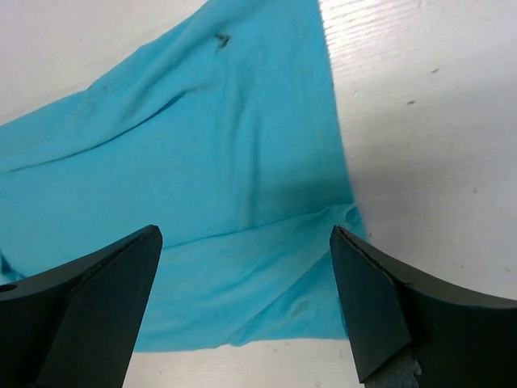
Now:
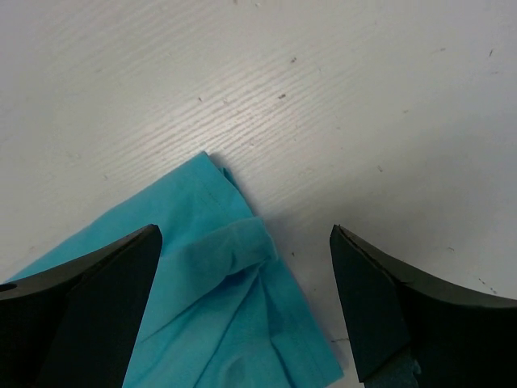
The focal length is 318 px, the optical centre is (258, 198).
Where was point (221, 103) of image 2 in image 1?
[352, 94]
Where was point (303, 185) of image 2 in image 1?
[400, 185]
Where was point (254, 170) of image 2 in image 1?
[361, 161]
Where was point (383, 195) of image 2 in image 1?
[467, 212]
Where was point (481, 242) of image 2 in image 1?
out of view
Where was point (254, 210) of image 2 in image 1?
[350, 193]
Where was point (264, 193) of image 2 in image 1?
[363, 182]
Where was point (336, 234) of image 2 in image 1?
on the gripper
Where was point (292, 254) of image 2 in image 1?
[370, 235]
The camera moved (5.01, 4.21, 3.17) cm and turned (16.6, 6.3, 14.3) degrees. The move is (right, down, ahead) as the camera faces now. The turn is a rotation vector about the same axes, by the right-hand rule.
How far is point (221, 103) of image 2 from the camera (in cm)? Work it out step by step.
Match in image 1: (352, 94)
Lens distortion: small
Corrected for the turn = (352, 94) rotated by (-16.6, -6.3, -14.3) degrees = (296, 176)
Parallax in x = 296 − 221 = 75 px
Pixels from centre = 296 − 258 = 38 px
Depth = (focal length × move right − pixels from centre × move ahead) ÷ parallax = (318 × 5.01 − 38 × 3.17) ÷ 75 = (1593.18 − 120.46) ÷ 75 = 1472.72 ÷ 75 = 19.6 cm
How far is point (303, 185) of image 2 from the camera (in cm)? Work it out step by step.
Match in image 1: (400, 185)
Lens distortion: small
Corrected for the turn = (400, 185) rotated by (-16.6, -6.3, -14.3) degrees = (366, 246)
Parallax in x = 366 − 303 = 63 px
Pixels from centre = 366 − 258 = 108 px
Depth = (focal length × move right − pixels from centre × move ahead) ÷ parallax = (318 × 5.01 − 108 × 3.17) ÷ 63 = (1593.18 − 342.36) ÷ 63 = 1250.82 ÷ 63 = 19.9 cm
